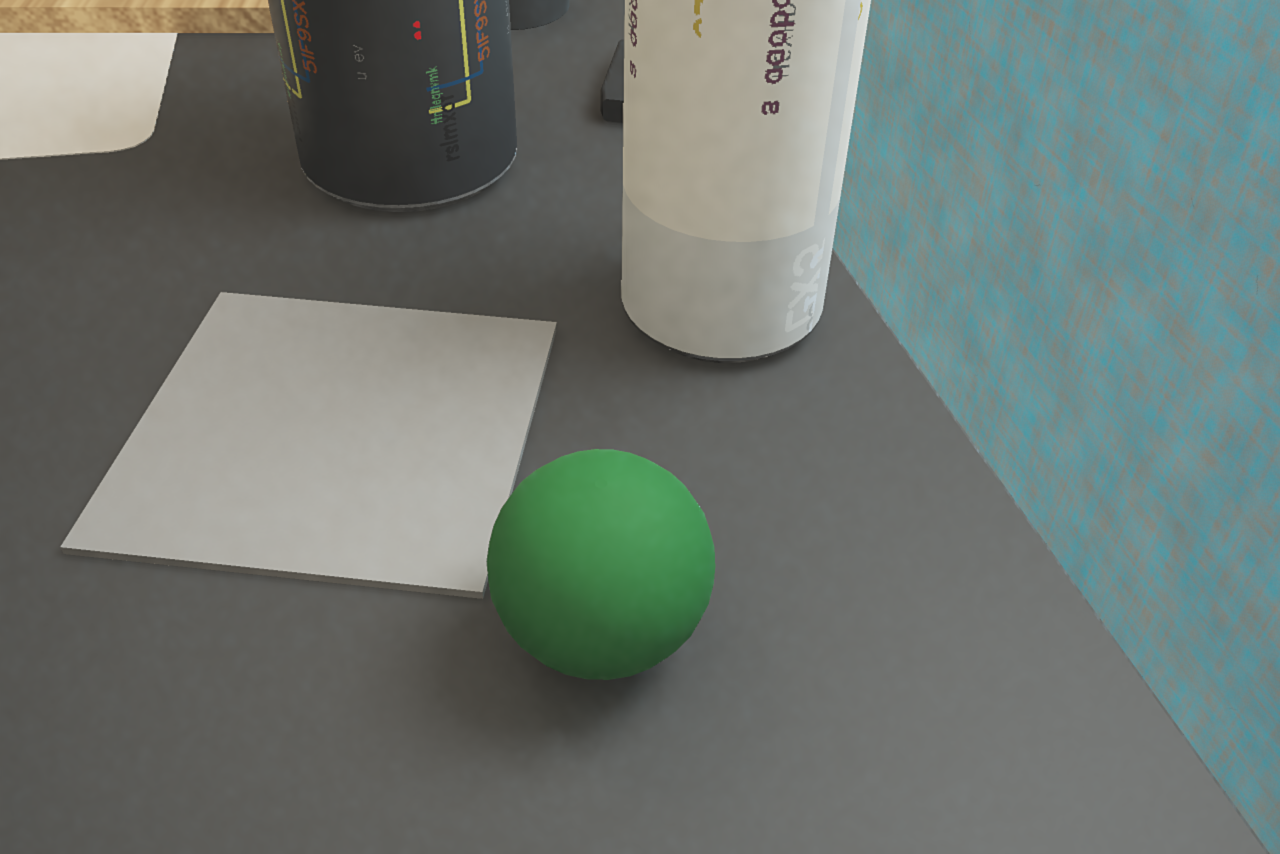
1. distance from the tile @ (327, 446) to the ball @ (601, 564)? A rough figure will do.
0.10 meters
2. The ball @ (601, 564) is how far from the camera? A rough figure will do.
Depth: 0.20 meters.
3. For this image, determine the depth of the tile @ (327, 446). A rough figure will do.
Somewhere near 0.27 meters.
